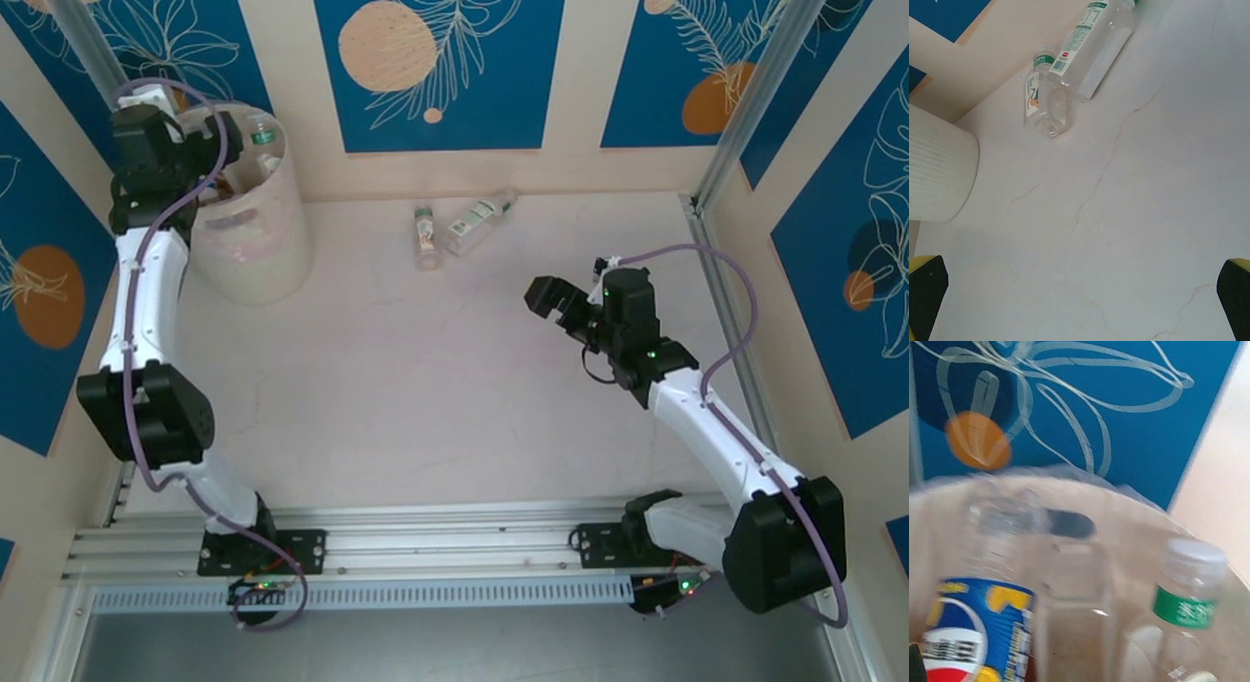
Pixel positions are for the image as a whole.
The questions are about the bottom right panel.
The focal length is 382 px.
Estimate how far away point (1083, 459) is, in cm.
34.2
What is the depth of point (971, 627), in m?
0.197
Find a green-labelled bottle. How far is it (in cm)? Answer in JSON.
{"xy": [1188, 604], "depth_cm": 23.3}
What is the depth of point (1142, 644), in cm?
24.9
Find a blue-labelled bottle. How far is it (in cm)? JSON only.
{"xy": [975, 666], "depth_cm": 19.0}
